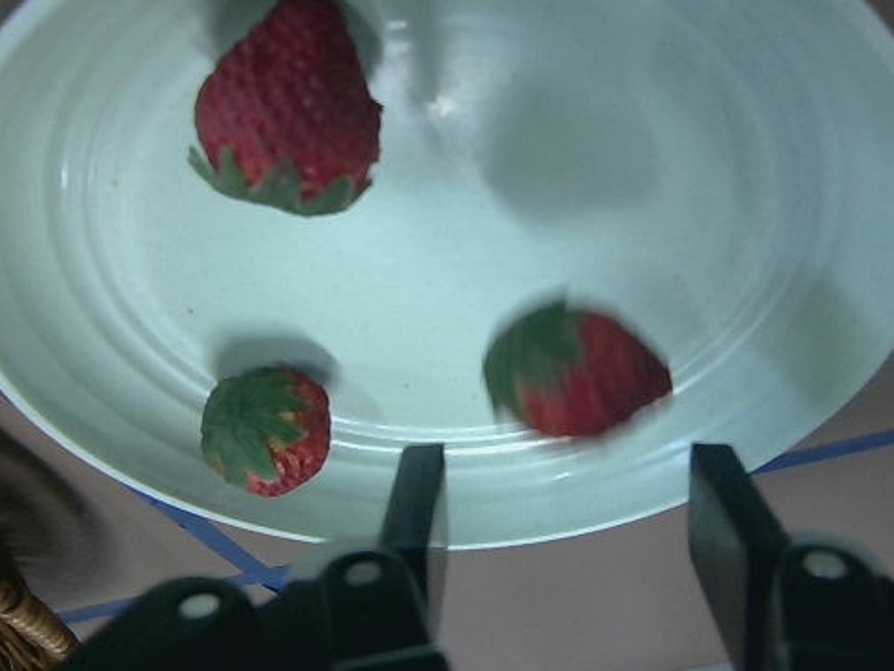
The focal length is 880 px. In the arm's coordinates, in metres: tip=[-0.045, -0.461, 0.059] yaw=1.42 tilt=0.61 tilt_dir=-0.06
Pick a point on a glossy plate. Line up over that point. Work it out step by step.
Glossy plate: pixel (793, 68)
Spot straight below the gripper: (545, 264)
Error right in the image: about 0.042 m
Error up in the image: about 0.054 m
Image right, in the arm's axes = (cos(yaw), sin(yaw)) = (cos(1.42), sin(1.42)) = (0.150, 0.989)
Image up, in the arm's axes = (-sin(yaw), cos(yaw)) = (-0.989, 0.150)
Move = error right * image right + error up * image up = 0.042 * (0.150, 0.989) + 0.054 * (-0.989, 0.150) = (-0.047, 0.050) m
New position = tip + move = (-0.045, -0.461) + (-0.047, 0.050) = (-0.092, -0.411) m
Distance to move = sqrt((-0.047)^2 + 0.050^2) = 0.069 m
Lined up before the move (within 0.02 m)? 0.069 >= 0.02, so no
